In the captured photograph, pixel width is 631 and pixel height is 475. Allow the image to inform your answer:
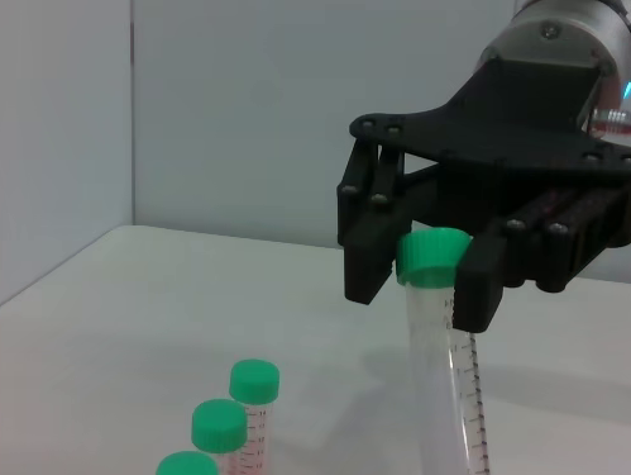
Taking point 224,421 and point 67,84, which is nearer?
point 224,421

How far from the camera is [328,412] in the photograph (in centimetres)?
52.0

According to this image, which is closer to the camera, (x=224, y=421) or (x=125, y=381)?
(x=224, y=421)

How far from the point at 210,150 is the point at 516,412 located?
435mm

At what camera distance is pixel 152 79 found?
811 millimetres

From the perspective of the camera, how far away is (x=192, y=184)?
843 millimetres

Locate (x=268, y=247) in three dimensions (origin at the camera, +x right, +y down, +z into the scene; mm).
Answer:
(-50, 11, 823)

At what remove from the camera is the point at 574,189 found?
0.808 ft

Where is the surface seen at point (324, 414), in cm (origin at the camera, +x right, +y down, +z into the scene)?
(0.6, 11.8, 51.8)

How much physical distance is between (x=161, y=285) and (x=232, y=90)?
0.753 ft

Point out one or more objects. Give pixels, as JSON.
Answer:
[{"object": "tube", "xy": [443, 399]}]

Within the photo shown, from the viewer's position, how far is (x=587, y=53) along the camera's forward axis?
308mm

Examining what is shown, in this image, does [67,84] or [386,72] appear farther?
[386,72]

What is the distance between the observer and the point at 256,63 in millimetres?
790

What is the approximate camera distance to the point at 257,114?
807mm

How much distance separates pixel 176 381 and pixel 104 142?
1.062ft

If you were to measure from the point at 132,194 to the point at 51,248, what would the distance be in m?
0.176

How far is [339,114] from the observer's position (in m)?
0.795
